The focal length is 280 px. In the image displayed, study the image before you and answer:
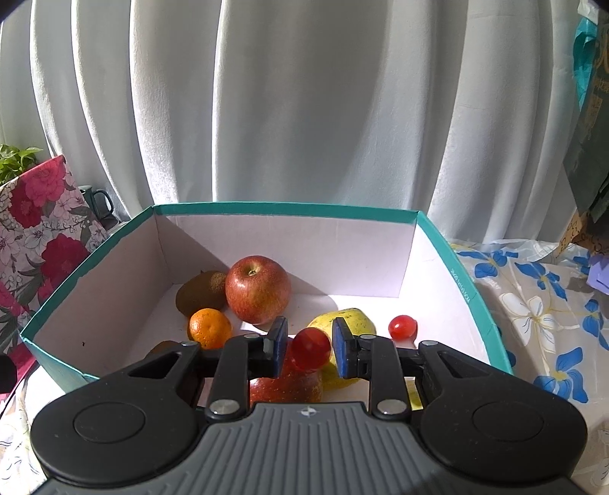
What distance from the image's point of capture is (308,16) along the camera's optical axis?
27.3 cm

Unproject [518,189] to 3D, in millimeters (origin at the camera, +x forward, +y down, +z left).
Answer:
(357, -107, -339)

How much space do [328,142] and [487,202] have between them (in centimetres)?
26.9

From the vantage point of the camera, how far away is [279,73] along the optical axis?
0.320 metres

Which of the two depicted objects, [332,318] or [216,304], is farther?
[216,304]

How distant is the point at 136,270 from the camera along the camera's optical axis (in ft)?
0.836

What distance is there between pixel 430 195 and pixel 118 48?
0.583m

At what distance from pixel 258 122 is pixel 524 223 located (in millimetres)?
468

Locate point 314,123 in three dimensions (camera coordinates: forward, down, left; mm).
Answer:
(366, -184, -10)

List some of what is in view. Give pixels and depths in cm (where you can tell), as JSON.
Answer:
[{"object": "yellow pear", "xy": [352, 322]}, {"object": "mandarin", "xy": [210, 328], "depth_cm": 22.7}, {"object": "red apple", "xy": [258, 289], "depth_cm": 24.8}, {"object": "teal box", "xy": [463, 289], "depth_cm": 17.0}, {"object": "cherry tomato", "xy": [311, 348], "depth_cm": 12.7}]

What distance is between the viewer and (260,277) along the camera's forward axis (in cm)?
25.4

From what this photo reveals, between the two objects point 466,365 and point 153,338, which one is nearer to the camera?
point 466,365

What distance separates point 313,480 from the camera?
1.43 inches

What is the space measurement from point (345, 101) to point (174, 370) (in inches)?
15.04

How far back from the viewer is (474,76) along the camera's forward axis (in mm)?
285

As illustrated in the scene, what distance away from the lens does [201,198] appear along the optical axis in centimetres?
43.6

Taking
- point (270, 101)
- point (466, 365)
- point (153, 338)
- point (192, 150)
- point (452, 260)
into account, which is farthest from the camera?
point (192, 150)

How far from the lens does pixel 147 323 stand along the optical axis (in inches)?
10.60
